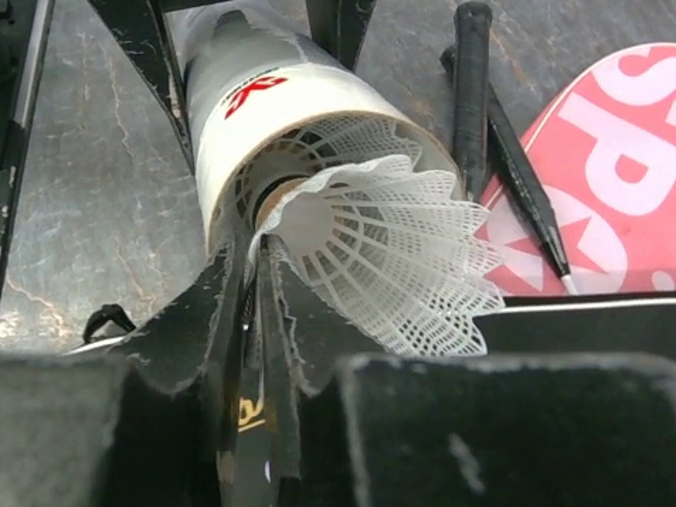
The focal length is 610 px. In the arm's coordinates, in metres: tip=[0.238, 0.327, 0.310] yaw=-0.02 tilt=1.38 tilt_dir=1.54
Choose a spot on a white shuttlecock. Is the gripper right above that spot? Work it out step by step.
White shuttlecock: at (374, 228)
Going straight down, the gripper lands at: (240, 413)
Error right in the image: about 0.036 m
Error up in the image: about 0.015 m
Image right, in the arm's axes = (cos(yaw), sin(yaw)) = (cos(-0.02), sin(-0.02)) = (1.000, -0.020)
Image up, in the arm's axes = (-sin(yaw), cos(yaw)) = (0.020, 1.000)
Move = error right * image right + error up * image up = 0.036 * (1.000, -0.020) + 0.015 * (0.020, 1.000) = (0.036, 0.014) m
Goal = tip + move = (0.238, 0.327) + (0.036, 0.014) = (0.274, 0.341) m
Length of the move = sqrt(0.036^2 + 0.014^2) = 0.039 m
Lined up (within 0.02 m)? 0.039 >= 0.02, so no
